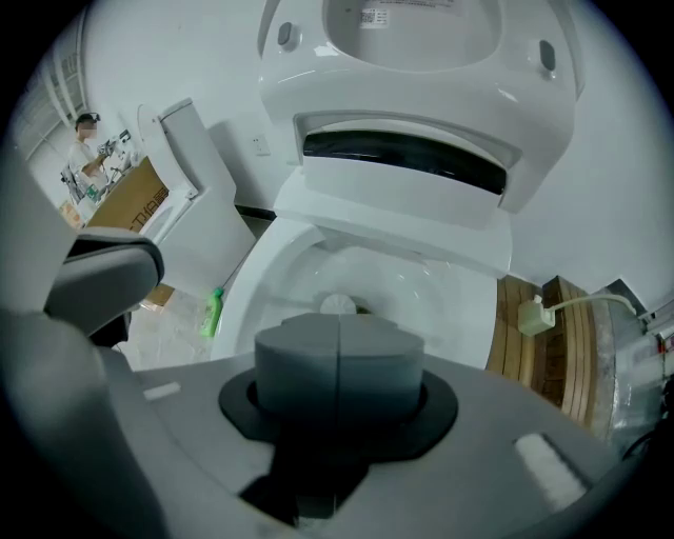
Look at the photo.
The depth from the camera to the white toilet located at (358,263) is 36.9 cm.
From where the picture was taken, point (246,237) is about 77.0 cm away.
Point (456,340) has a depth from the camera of 17.3 cm.
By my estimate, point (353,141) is 18.7 cm from the camera.
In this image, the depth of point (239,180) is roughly 68.2 cm.
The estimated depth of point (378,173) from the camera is 19.1 cm.
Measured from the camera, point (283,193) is 27.5 cm away.
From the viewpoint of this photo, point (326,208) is 24.6 cm away.
